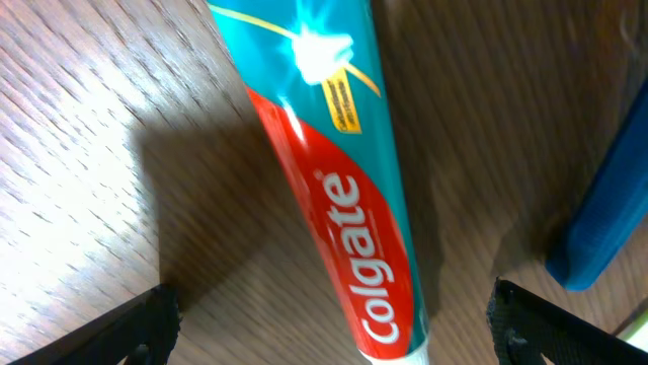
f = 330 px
> how do i move the hand so it points straight at the toothpaste, left/right and up/down
I need it in centimetres. Roughly is fine. Return JSON. Use signs: + is right and up.
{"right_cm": 0, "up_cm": 7}
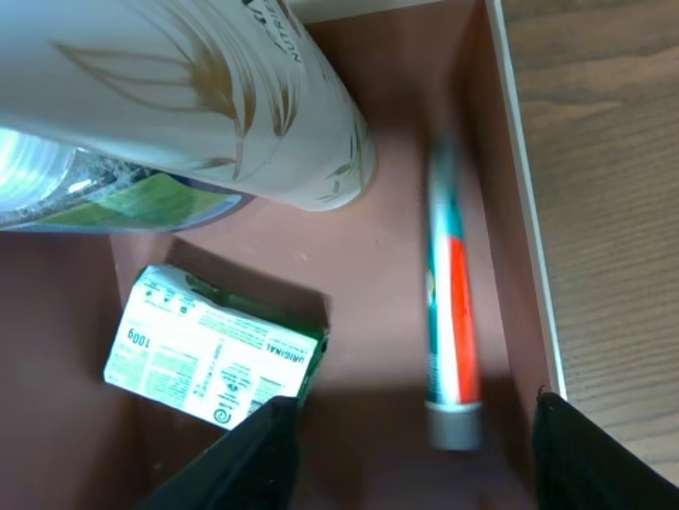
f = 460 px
> how do i move the hand so it points straight at the bottle at (36, 184), left/right and up/down
I need it in centimetres. Roughly is fine. Return JSON. Positive means right and up.
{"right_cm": -9, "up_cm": 4}
